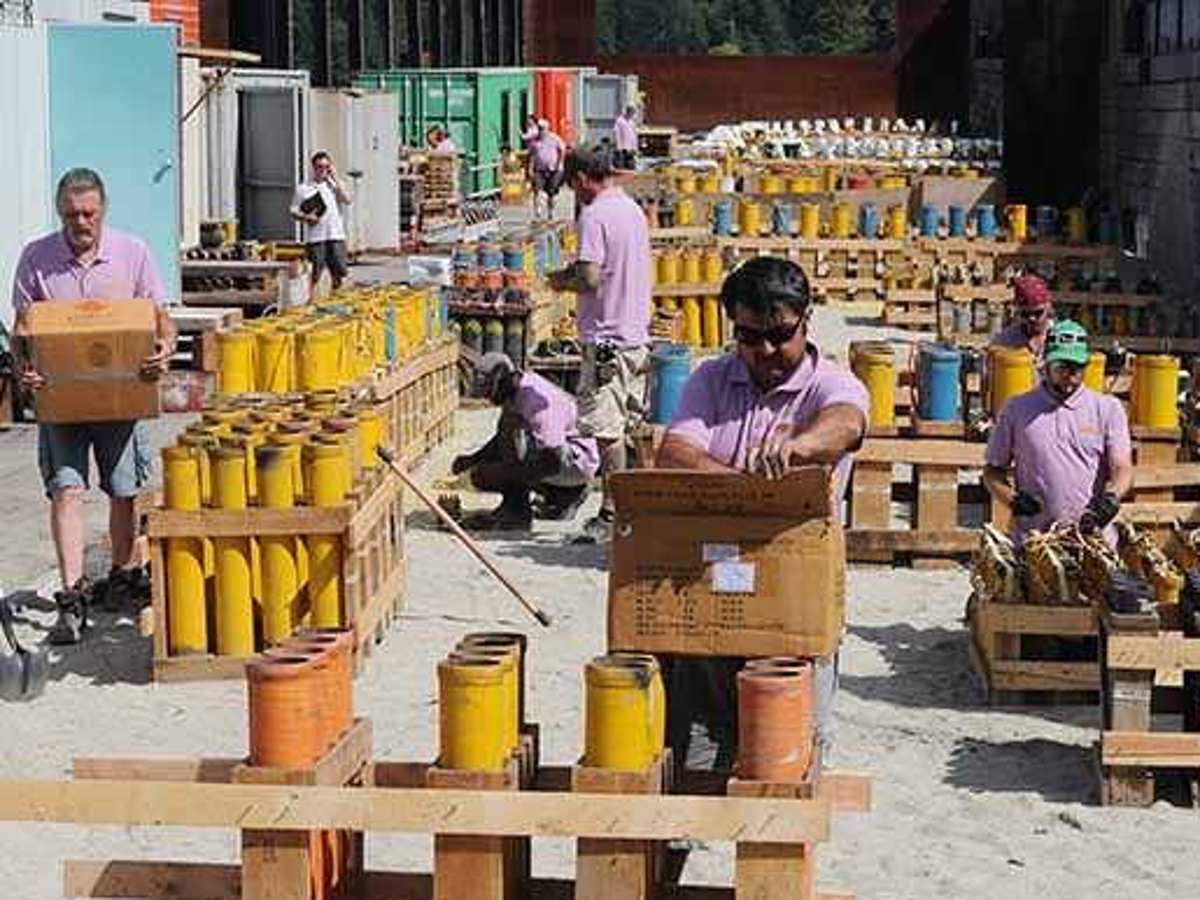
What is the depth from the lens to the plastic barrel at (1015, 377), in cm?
1339.1
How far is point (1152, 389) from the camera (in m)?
13.500
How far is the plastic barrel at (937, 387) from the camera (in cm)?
1371.9
